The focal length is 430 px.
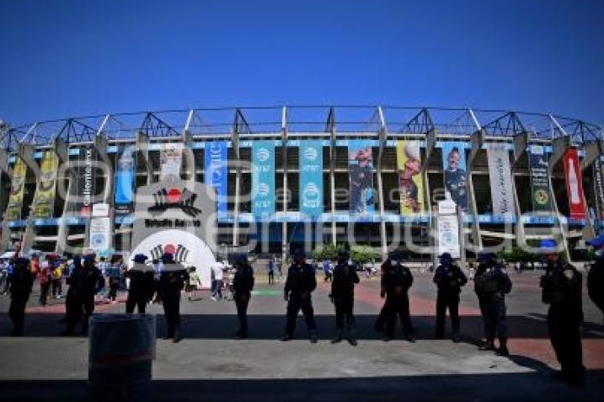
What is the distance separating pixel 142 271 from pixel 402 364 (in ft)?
20.2

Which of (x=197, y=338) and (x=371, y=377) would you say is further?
(x=197, y=338)

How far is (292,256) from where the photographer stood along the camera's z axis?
968cm

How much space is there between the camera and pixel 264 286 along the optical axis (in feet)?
93.5

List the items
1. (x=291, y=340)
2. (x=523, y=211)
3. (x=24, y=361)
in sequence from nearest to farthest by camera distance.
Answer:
1. (x=24, y=361)
2. (x=291, y=340)
3. (x=523, y=211)

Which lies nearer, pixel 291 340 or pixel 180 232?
pixel 291 340

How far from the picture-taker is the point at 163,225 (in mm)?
21512

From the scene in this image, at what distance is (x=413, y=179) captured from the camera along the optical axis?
2033 inches

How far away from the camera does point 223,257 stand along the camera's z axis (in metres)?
43.3

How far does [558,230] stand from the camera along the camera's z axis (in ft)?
179

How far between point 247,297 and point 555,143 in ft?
190

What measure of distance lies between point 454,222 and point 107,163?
165ft

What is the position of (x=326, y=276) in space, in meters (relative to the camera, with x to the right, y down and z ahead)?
(1.84, 5.73, 32.50)

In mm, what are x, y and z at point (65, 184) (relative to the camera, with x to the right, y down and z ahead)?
(-34752, -2462, 62772)

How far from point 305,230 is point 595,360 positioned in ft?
181

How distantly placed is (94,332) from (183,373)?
222 cm

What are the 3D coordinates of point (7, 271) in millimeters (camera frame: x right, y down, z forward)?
(-15365, 3690, 22188)

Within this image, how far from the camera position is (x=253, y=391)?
17.4ft

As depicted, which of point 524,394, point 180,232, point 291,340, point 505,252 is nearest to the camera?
point 524,394

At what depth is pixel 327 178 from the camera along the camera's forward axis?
2593 inches

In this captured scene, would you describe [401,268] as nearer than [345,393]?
No

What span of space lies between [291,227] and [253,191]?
52.8 feet

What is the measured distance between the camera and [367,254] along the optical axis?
153 ft
